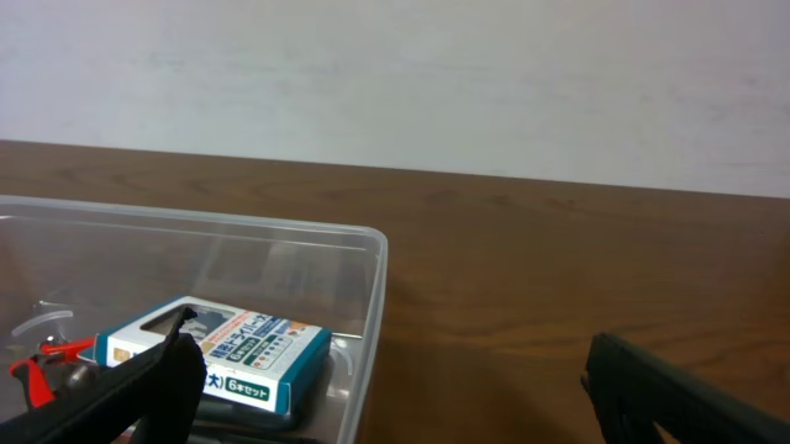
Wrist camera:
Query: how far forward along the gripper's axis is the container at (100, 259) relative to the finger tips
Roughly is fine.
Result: 18 centimeters from the fingertips.
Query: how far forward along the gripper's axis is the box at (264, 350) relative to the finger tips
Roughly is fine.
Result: 13 centimeters from the fingertips.
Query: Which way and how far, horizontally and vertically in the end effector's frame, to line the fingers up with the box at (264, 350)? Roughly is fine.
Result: Move 8 centimeters left and 11 centimeters down.
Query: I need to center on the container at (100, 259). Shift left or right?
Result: Left, I think.
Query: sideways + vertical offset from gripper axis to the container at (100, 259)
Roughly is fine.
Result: You'd move 22 centimeters left and 8 centimeters down.
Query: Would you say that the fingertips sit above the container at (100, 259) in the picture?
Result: No.
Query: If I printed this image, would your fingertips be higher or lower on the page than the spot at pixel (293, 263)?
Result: The fingertips are lower in the image.
